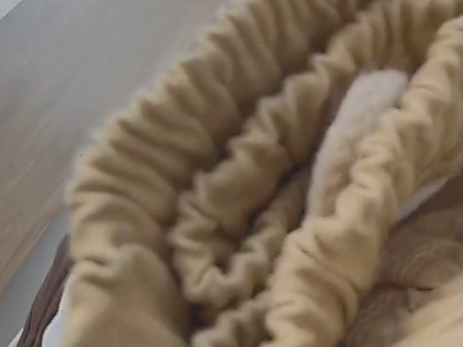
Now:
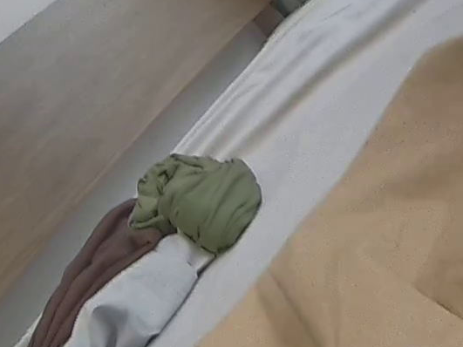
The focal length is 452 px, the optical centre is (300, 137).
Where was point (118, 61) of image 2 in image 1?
[113, 34]
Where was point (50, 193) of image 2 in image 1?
[53, 170]
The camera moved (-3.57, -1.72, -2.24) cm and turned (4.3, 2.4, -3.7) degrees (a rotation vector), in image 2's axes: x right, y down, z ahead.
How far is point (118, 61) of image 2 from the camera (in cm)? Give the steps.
In image 1: (113, 34)
Lens distortion: too large to triangulate
Depth by eye ~ 105.9 cm
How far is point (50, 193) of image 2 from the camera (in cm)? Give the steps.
In image 1: (53, 170)
Lens distortion: too large to triangulate
Depth by eye ~ 88.3 cm
